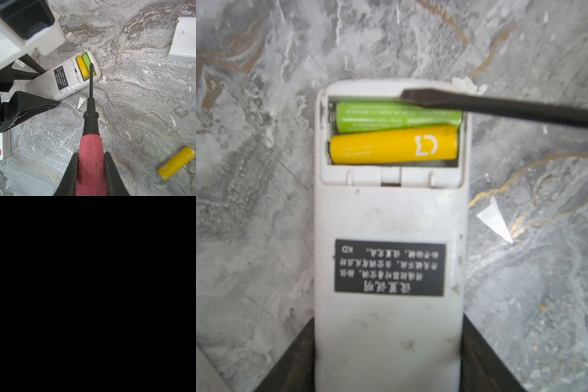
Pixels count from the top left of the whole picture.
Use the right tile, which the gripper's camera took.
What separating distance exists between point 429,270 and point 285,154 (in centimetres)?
7.0

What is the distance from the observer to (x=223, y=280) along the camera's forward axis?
3.70 inches

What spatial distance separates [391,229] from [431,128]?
0.033 meters

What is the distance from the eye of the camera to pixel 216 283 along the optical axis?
3.70 inches

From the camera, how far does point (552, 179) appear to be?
9.0 cm

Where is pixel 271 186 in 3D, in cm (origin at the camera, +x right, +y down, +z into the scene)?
(-5.0, -0.3, 9.0)

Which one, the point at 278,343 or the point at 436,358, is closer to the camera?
the point at 436,358

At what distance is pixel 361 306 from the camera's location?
0.243 feet

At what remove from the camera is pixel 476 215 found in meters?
0.092

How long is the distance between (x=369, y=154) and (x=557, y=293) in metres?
0.096

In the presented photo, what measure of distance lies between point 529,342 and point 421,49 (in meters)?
0.124

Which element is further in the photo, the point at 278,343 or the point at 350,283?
the point at 278,343

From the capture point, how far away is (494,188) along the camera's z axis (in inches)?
3.57

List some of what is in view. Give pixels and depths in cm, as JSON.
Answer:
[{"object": "green battery", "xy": [397, 116], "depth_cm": 7.4}, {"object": "remote control", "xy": [389, 210], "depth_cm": 7.3}, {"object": "yellow battery", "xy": [394, 146], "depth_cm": 7.2}]

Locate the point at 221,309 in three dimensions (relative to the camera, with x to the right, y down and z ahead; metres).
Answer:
(-0.077, 0.048, 0.095)

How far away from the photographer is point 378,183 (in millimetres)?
74

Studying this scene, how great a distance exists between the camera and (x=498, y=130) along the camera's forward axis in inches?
3.48
